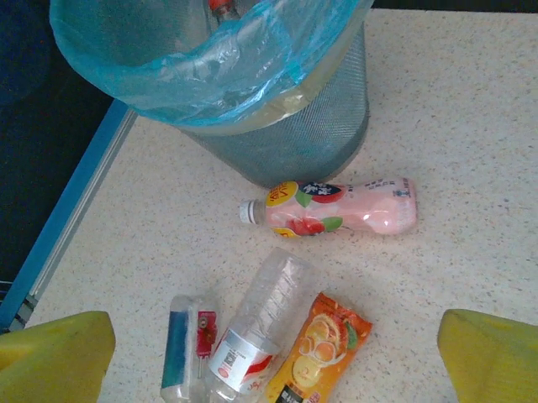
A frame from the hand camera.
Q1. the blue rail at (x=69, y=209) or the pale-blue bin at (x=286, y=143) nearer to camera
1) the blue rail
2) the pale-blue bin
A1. 2) the pale-blue bin

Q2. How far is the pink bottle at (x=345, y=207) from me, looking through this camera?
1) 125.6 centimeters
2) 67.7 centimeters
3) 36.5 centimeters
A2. 3) 36.5 centimeters

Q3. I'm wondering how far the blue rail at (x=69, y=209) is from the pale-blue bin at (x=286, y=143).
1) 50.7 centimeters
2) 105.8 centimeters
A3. 1) 50.7 centimeters

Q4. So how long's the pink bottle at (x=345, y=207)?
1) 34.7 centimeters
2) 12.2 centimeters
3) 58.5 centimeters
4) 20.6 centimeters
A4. 4) 20.6 centimeters

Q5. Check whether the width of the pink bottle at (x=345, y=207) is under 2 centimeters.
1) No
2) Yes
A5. 1) No

